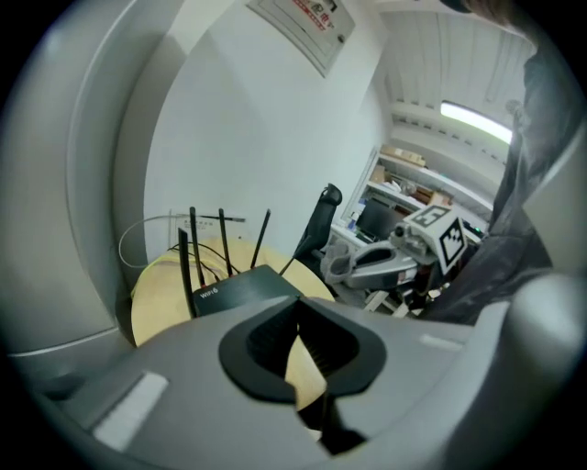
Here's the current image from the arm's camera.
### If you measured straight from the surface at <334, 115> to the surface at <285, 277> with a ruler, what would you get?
91.1 cm

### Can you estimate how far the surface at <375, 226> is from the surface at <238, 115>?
154.6 cm

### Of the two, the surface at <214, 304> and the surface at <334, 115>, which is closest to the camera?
The surface at <214, 304>

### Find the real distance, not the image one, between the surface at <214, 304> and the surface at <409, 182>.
239.3 cm

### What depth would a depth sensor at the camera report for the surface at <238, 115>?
37.0 cm

